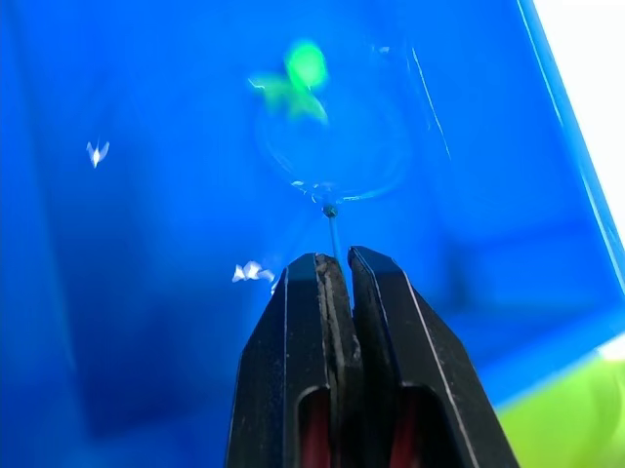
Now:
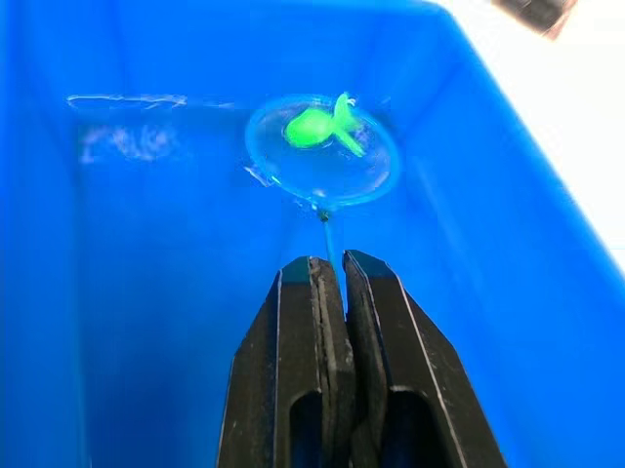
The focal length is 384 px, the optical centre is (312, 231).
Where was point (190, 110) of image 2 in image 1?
out of view
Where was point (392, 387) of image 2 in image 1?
on the gripper
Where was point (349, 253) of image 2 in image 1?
on the gripper
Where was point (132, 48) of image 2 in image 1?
out of view
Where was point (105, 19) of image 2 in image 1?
out of view
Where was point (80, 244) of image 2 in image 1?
out of view
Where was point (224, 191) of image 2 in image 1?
out of view
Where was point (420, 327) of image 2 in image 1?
on the gripper
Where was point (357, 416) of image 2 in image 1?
on the gripper
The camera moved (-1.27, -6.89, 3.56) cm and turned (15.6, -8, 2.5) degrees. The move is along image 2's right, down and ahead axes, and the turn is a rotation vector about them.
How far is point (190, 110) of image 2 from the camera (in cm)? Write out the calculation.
Same point in image 1: out of view, so can't triangulate
Estimated depth ~ 19.3 cm
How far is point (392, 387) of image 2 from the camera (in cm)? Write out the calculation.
Same point in image 1: it moves with the camera, so can't triangulate
Estimated depth ~ 5.6 cm
